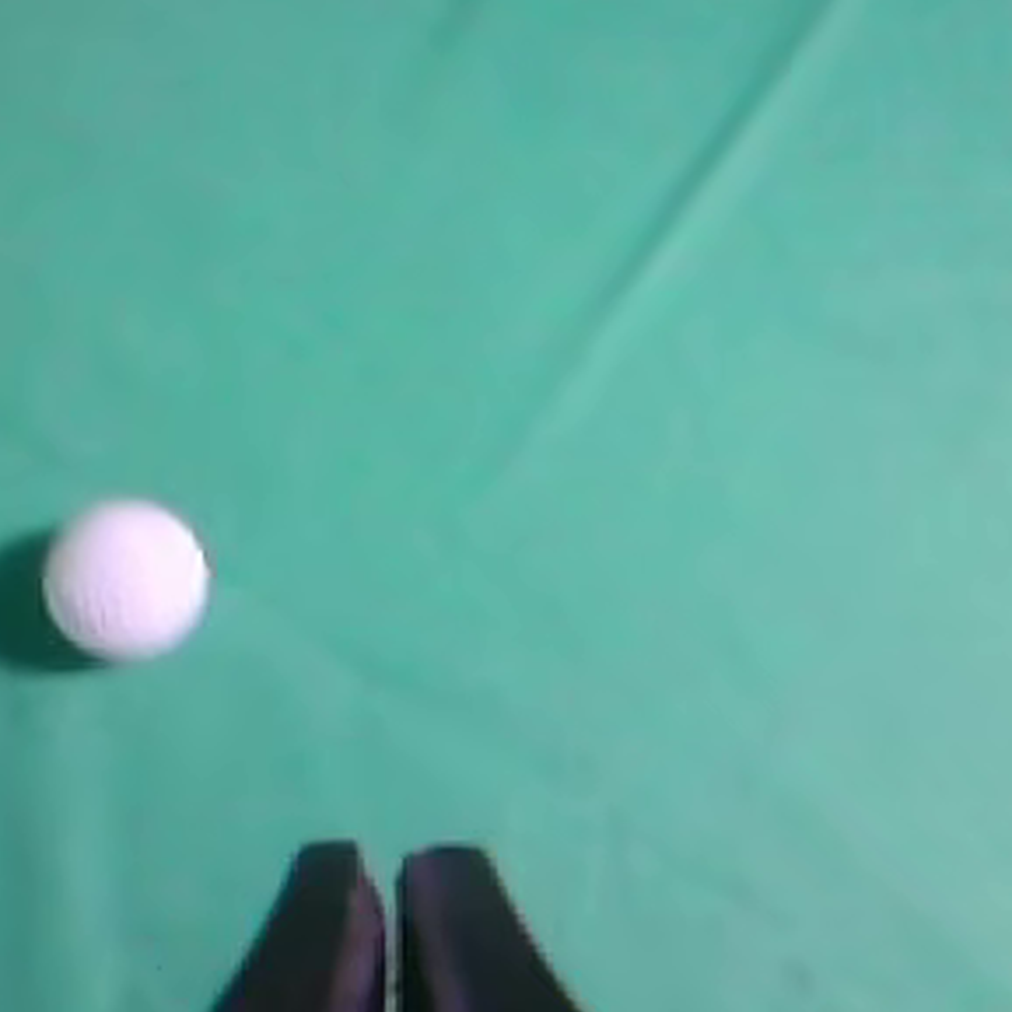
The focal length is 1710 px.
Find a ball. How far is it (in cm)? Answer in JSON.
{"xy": [124, 572], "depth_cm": 41.9}
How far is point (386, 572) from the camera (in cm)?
46.1
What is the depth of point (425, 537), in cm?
46.5
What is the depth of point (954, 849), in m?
0.445
